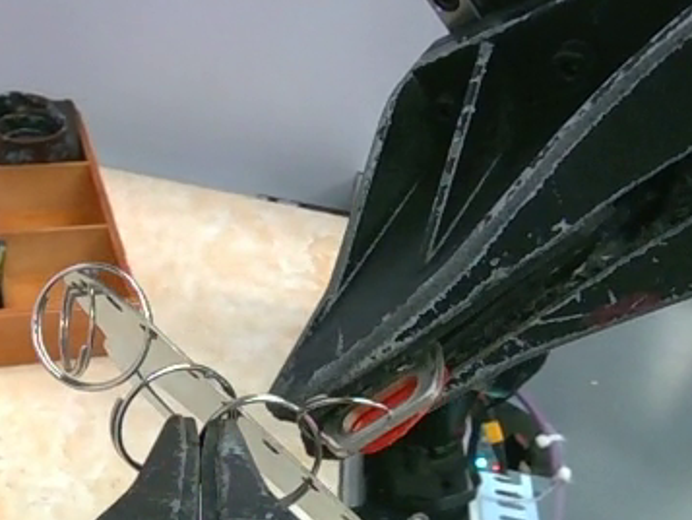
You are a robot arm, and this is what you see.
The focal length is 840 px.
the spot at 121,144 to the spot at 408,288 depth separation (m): 0.666
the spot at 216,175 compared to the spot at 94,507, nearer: spot at 94,507
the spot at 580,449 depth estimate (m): 0.617
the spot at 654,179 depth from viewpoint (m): 0.140
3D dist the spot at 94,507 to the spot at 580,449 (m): 0.343
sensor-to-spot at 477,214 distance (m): 0.154
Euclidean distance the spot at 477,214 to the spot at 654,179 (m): 0.028
